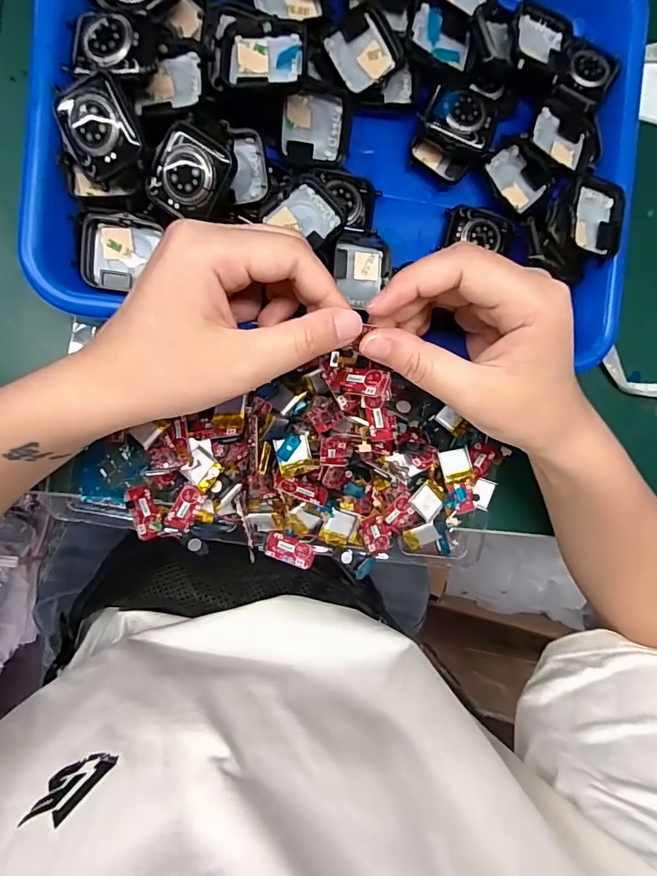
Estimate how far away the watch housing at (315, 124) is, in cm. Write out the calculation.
Edges: (313, 92), (313, 164)
Real size ≈ 3.9 cm
Size in the image = 164 - 92 = 72 px
Focal length ≈ 470 px
Depth = focal length * real size / size in the image = 470 * 3.9 / 72 = 25.5 cm
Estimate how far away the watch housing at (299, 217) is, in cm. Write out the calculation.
Edges: (315, 179), (270, 226)
Real size ≈ 3.5 cm
Size in the image = sqrt((315 - 270)^2 + (226 - 179)^2) = 65 px
Depth = focal length * real size / size in the image = 470 * 3.5 / 65 = 25.3 cm
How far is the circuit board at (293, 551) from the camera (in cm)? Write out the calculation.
Edges: (265, 541), (314, 559)
Real size ≈ 3.1 cm
Size in the image = sqrt((314 - 265)^2 + (559 - 541)^2) = 52 px
Depth = focal length * real size / size in the image = 470 * 3.1 / 52 = 28.0 cm
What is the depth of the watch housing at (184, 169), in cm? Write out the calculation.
Edges: (213, 137), (165, 213)
Real size ≈ 4.3 cm
Size in the image = sqrt((213 - 165)^2 + (213 - 137)^2) = 90 px
Depth = focal length * real size / size in the image = 470 * 4.3 / 90 = 22.5 cm
